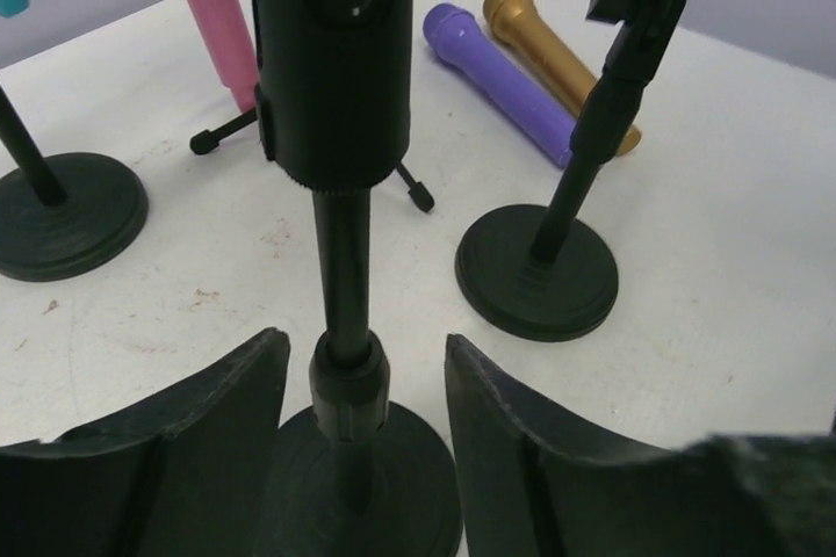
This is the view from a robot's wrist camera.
Input: After rotating the frame by 180°, which direction from the gold microphone seen at (557, 70), right or left, would you look to find the pink microphone seen at (229, 52)? Return JSON.
Output: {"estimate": "right"}
Input: Were the gold microphone seen at (557, 70) swapped with the pink microphone seen at (229, 52), would the gold microphone seen at (557, 70) move toward the left side of the frame? Return JSON.
Output: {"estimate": "yes"}
Input: If you push the purple microphone seen at (501, 81) sideways from its right side, as seen from the camera, does it move toward the gripper or away from the gripper? Return JSON.
Output: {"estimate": "toward the gripper"}
